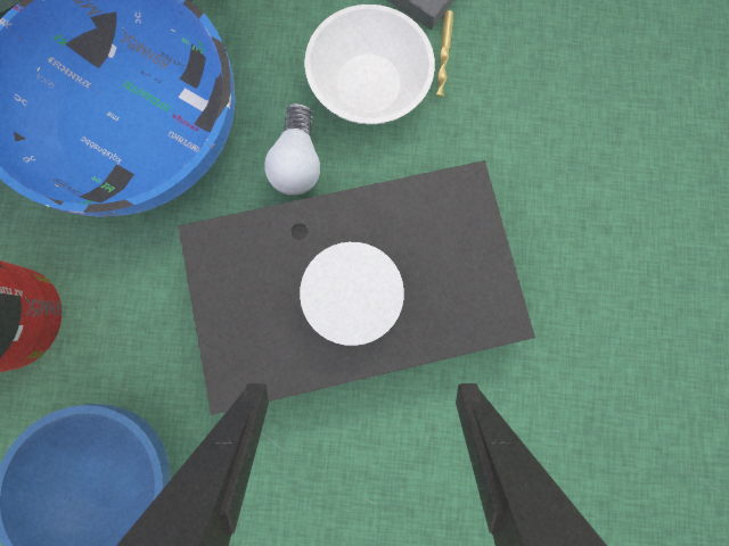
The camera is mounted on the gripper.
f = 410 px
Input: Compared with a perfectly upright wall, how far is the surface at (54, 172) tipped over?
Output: Approximately 49 deg.
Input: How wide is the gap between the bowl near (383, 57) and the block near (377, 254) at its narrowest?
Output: Approximately 4 centimetres.
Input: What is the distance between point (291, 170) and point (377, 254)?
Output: Approximately 7 centimetres.
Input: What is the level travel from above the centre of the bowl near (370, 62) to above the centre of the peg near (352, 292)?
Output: Approximately 15 centimetres.
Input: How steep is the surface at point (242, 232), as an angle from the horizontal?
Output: Approximately 0 deg.
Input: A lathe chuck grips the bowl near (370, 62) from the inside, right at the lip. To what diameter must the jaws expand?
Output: Approximately 7 centimetres.
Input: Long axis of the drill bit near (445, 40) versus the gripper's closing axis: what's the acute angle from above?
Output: Approximately 83 deg.
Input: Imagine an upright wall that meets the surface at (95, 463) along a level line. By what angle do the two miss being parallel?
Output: Approximately 90 deg.
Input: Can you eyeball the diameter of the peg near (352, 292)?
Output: Approximately 5 centimetres.
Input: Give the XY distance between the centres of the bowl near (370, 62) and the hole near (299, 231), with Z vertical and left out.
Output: Approximately 12 centimetres.
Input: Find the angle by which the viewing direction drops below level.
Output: Approximately 82 deg.
